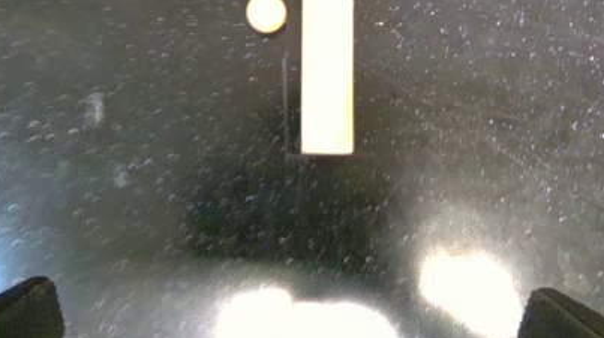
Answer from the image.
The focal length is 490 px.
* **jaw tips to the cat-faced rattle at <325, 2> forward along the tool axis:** 7.3 centimetres.
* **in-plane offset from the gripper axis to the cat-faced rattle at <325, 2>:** Right 0.9 centimetres; up 4.2 centimetres.
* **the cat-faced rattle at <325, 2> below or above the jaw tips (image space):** Above.
